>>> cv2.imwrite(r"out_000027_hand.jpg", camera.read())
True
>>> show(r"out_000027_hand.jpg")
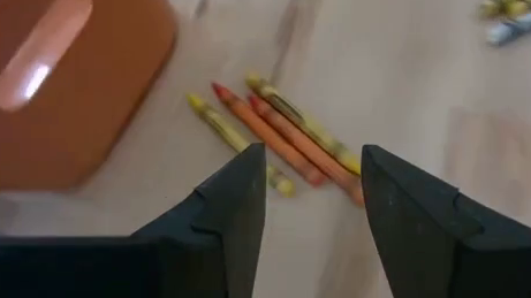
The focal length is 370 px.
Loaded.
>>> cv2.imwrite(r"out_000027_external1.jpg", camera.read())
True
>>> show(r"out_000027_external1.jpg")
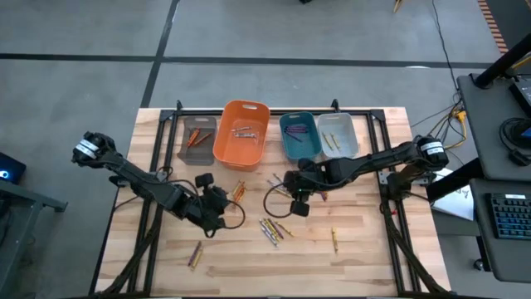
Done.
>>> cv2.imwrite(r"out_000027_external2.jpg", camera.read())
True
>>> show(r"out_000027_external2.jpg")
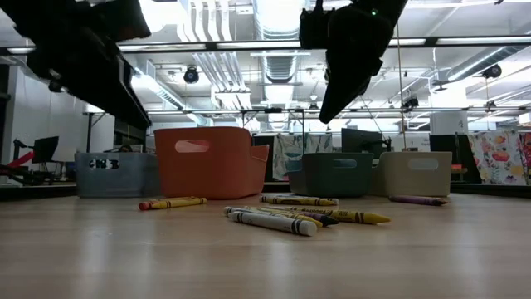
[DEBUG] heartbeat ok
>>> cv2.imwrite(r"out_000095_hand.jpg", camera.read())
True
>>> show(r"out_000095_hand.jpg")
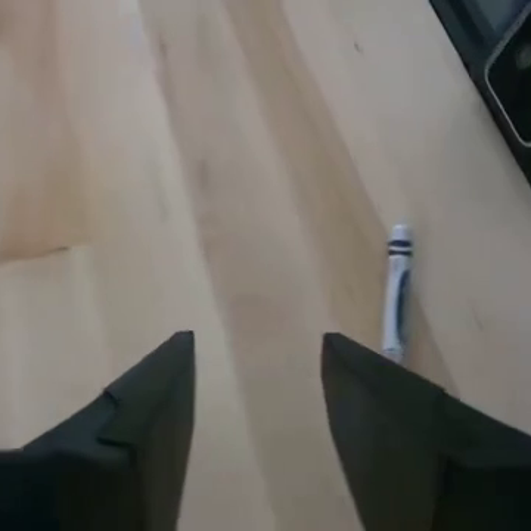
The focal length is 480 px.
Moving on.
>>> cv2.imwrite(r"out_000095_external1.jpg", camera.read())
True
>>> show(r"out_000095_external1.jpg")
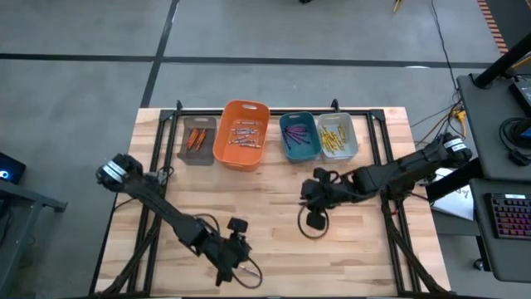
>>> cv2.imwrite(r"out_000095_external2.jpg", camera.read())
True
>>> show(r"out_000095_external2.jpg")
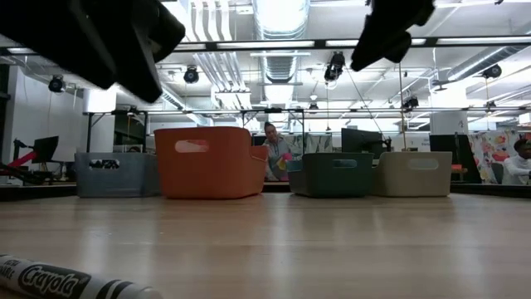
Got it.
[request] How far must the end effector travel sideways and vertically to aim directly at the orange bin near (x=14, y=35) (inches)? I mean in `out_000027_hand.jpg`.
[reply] left: 4.5; up: 1.1
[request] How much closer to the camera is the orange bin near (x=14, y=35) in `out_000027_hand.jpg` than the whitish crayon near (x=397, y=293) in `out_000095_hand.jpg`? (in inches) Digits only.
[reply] 1.4
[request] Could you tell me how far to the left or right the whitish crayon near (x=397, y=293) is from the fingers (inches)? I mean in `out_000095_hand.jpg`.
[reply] right: 2.3
